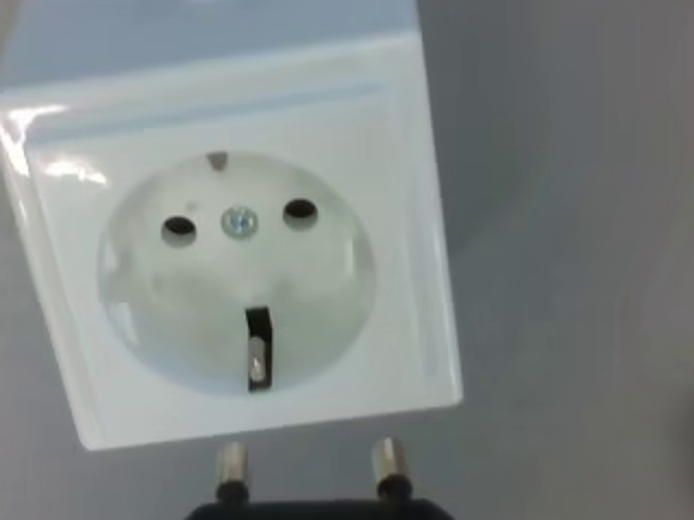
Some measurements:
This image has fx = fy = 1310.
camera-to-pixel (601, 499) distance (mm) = 273
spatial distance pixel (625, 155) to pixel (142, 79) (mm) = 98
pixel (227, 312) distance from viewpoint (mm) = 207
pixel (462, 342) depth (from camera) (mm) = 253
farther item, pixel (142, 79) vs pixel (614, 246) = pixel (614, 246)
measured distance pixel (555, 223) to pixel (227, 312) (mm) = 68
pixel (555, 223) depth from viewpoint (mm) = 242
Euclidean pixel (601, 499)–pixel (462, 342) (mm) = 49
